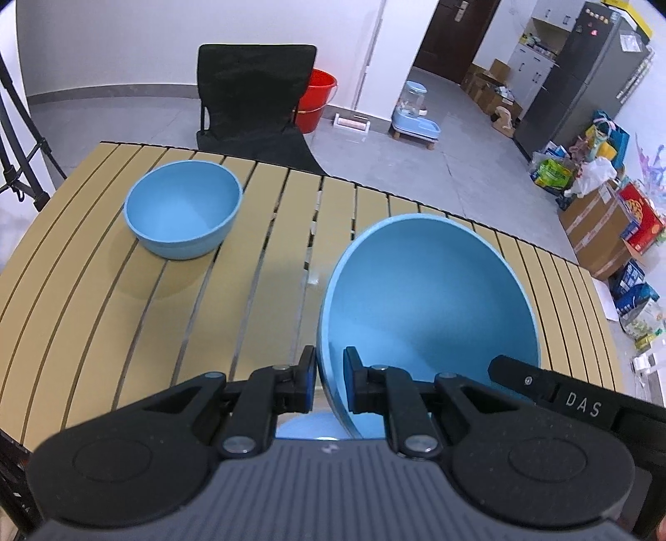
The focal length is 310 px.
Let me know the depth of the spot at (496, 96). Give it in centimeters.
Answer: 251.4 cm.
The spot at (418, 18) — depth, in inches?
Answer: 42.5 in.
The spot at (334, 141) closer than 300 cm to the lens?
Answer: Yes.
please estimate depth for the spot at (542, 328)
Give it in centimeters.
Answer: 44.3 cm.
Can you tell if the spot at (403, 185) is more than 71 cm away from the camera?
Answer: Yes.
